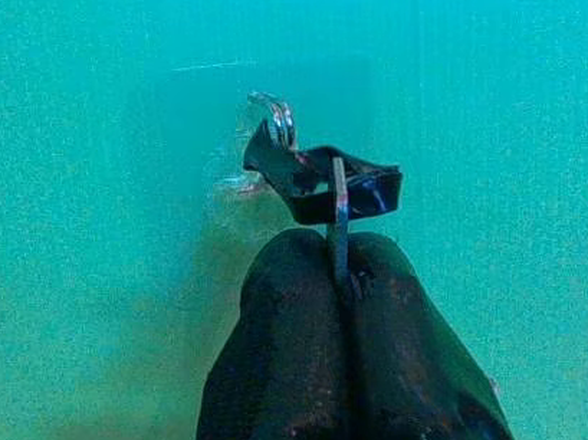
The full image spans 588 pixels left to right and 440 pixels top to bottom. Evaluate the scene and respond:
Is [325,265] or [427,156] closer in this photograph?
[325,265]

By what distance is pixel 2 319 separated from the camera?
0.14 meters

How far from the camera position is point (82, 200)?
13.0 cm

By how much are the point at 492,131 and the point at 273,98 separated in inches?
2.03

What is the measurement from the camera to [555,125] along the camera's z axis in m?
0.14

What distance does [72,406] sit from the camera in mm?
143

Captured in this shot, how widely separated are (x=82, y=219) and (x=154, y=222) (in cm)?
1.6

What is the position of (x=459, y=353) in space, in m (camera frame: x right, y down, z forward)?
(0.020, 0.016, 0.070)

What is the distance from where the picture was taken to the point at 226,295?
0.14m

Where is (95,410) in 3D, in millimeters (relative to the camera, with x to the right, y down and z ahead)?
(-49, 47, 143)

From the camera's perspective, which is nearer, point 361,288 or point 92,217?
point 361,288

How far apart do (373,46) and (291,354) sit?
0.268ft

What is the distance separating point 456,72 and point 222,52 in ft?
0.17

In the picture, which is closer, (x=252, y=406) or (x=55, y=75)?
(x=252, y=406)

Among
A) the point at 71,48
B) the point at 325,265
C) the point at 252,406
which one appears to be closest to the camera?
the point at 252,406

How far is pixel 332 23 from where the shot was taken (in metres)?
0.12

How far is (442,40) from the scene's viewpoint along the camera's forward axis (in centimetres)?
12.9

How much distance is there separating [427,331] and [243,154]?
0.232 ft

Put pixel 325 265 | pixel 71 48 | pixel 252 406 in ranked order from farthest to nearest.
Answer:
pixel 71 48
pixel 325 265
pixel 252 406

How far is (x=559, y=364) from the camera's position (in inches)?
6.05

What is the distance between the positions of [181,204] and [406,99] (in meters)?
0.06

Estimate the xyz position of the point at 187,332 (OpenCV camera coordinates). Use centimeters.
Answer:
(-2.5, 2.7, 14.0)

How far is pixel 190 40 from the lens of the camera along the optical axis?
0.12 m
